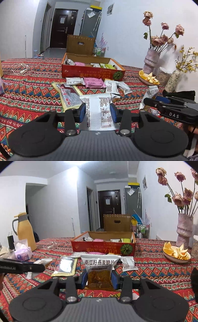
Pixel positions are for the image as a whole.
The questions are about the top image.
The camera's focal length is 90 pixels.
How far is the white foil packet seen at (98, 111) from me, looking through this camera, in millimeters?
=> 135 millimeters.
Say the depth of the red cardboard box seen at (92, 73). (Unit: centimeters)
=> 44.0 centimeters.
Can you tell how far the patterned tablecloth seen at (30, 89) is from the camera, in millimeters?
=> 293 millimeters.
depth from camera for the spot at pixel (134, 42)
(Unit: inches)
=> 44.0 inches.
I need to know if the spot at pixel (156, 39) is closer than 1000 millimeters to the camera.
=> Yes.
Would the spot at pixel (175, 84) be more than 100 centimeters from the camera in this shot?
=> No.
